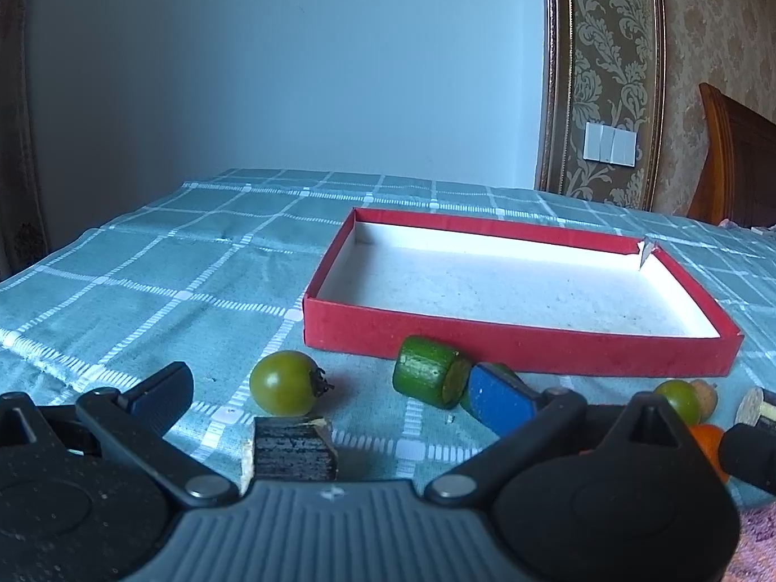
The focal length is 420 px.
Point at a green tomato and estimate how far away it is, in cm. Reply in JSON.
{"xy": [288, 383], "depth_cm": 18.3}
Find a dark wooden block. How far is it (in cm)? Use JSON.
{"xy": [286, 449], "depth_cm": 13.6}
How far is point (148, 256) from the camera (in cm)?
37.1
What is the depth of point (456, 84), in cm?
84.2
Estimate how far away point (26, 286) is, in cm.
30.6
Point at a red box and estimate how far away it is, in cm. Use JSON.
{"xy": [548, 299], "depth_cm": 30.2}
